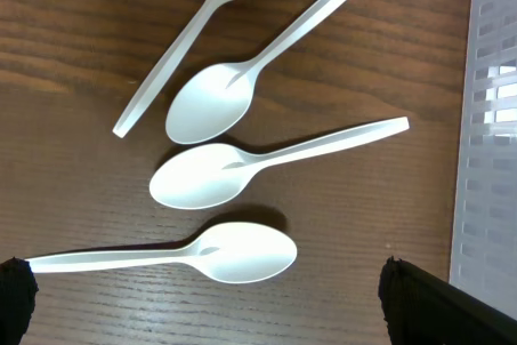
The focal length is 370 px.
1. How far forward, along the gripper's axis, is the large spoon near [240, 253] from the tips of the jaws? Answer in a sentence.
To be level with the large spoon near [240, 253], the gripper must still advance 4.0 in.
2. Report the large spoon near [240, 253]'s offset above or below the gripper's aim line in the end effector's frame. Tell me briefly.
It's 3.2 in down in the gripper's frame.
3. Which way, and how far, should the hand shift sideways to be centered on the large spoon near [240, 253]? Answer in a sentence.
The left-right offset of the large spoon near [240, 253] with respect to the end effector is 0.9 in to the right.
